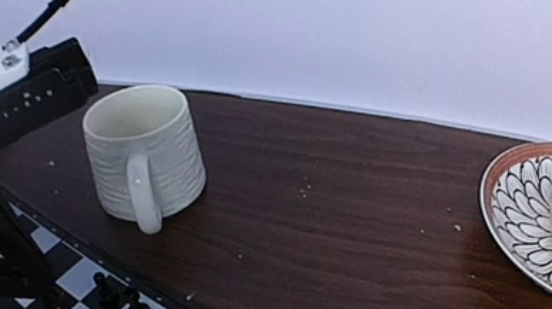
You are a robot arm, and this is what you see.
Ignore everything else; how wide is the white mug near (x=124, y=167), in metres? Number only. 0.090
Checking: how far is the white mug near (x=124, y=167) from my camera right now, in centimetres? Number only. 36.6
